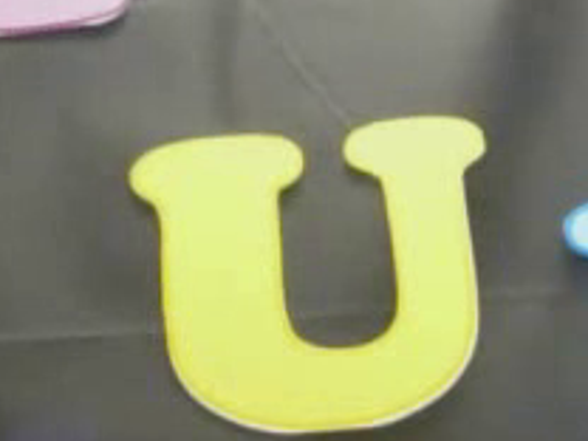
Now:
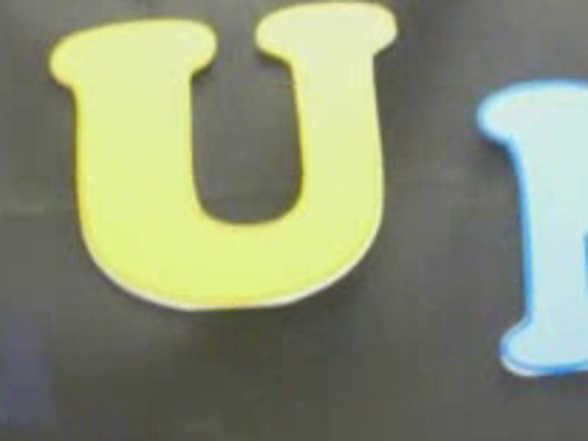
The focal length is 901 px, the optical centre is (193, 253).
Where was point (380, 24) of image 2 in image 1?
[467, 138]
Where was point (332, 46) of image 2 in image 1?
[421, 162]
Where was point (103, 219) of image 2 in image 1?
[193, 343]
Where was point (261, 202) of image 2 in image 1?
[355, 323]
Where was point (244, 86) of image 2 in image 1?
[333, 203]
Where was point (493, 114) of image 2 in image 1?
[580, 227]
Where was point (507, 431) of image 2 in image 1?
out of view
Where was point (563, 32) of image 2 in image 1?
out of view
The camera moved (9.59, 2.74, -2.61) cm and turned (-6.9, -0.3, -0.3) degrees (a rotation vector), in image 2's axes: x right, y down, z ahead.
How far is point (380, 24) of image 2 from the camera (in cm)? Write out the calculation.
Match in image 1: (467, 138)
Lens distortion: too large to triangulate
Estimated depth ≈ 90.3 cm
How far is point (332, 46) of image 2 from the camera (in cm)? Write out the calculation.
Match in image 1: (421, 162)
Lens distortion: too large to triangulate
Estimated depth ≈ 90.5 cm
